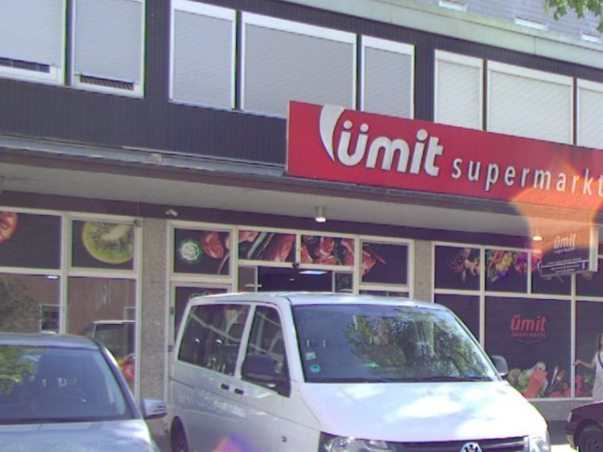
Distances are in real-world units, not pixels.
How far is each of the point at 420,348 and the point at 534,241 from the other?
8.88 metres

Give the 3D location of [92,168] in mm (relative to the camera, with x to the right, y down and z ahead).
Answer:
(-2530, -650, 11197)

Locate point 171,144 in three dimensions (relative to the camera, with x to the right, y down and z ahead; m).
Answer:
(-1.92, -1.17, 13.71)

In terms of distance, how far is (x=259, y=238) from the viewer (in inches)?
554

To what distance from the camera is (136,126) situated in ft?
44.5

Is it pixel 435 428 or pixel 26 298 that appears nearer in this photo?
pixel 435 428

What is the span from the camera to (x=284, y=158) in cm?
1201

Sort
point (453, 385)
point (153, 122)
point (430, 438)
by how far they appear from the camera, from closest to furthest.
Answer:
1. point (430, 438)
2. point (453, 385)
3. point (153, 122)

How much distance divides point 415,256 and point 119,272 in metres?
4.98

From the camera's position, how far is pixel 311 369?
5950 mm

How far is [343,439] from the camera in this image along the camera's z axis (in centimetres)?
526

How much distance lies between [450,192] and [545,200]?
178cm

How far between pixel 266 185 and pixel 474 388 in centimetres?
642

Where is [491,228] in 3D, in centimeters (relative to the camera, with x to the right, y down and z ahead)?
(342, 3, 1511)

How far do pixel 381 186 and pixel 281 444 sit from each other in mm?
7158

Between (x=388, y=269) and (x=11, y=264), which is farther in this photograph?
(x=388, y=269)

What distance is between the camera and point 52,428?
17.8ft

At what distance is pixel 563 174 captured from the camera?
13648mm

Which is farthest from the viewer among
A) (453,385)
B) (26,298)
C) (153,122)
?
(26,298)

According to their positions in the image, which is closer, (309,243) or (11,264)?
(11,264)

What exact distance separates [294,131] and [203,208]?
2.40 m

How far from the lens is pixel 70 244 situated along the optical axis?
1309 centimetres

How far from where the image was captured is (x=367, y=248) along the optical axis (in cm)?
1466
